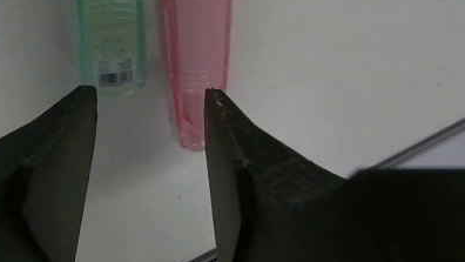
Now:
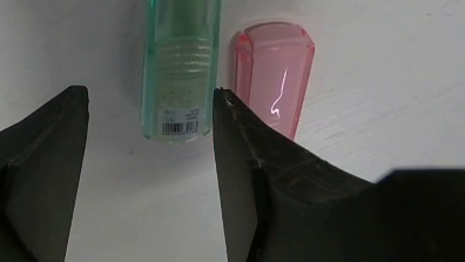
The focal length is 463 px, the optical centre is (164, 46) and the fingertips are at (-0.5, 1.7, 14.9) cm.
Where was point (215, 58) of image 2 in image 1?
[142, 8]
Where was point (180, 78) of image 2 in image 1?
[109, 26]
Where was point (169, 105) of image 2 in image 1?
[102, 54]
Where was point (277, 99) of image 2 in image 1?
[205, 47]
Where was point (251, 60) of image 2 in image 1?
[176, 10]
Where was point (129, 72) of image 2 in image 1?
[62, 26]
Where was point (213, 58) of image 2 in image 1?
[138, 4]
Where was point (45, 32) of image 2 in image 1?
out of view
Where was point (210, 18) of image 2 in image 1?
out of view
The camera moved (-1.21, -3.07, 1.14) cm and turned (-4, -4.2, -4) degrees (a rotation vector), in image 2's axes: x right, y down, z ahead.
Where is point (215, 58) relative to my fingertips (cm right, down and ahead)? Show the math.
Same point in image 1: (142, 8)
Lens distortion: small
Without the rotation = (142, 8) rotated by (4, 4.2, 4) degrees = (180, -25)
Parallax in y = -25 − 58 = -83 px
Pixels from centre = -25 − 46 = -71 px
Depth = (focal length × move down − pixels from centre × move ahead) ÷ parallax = (463 × (-3.07) − (-71) × 1.14) ÷ (-83) = (-1421.41 − (-80.94)) ÷ (-83) = -1340.47 ÷ (-83) = 16.2 cm
Right of the camera = (x − centre x) × depth ÷ focal length = (215 − 164) × 16.2 ÷ 463 = 1.8 cm
Down from the camera = (y − centre y) × depth ÷ focal length = (58 − 46) × 16.2 ÷ 463 = 0.4 cm
From the fingertips = (right, down, depth) − fingertips = (1.8, 0.4, 16.2) − (-0.5, 1.7, 14.9) = (2.3, -1.3, 1.3) cm
Would the fingertips close on that exact spot? no
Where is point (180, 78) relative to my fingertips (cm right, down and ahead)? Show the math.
Same point in image 1: (109, 26)
Lens distortion: small
Without the rotation = (109, 26) rotated by (4, 4.2, 4) degrees = (146, -9)
Parallax in y = -9 − 78 = -87 px
Pixels from centre = -9 − 46 = -55 px
Depth = (focal length × move down − pixels from centre × move ahead) ÷ parallax = (463 × (-3.07) − (-55) × 1.14) ÷ (-87) = (-1421.41 − (-62.7)) ÷ (-87) = -1358.71 ÷ (-87) = 15.6 cm
Right of the camera = (x − centre x) × depth ÷ focal length = (180 − 164) × 15.6 ÷ 463 = 0.5 cm
Down from the camera = (y − centre y) × depth ÷ focal length = (78 − 46) × 15.6 ÷ 463 = 1.1 cm
From the fingertips = (right, down, depth) − fingertips = (0.5, 1.1, 15.6) − (-0.5, 1.7, 14.9) = (1.0, -0.6, 0.7) cm
Would the fingertips close on that exact spot? maybe
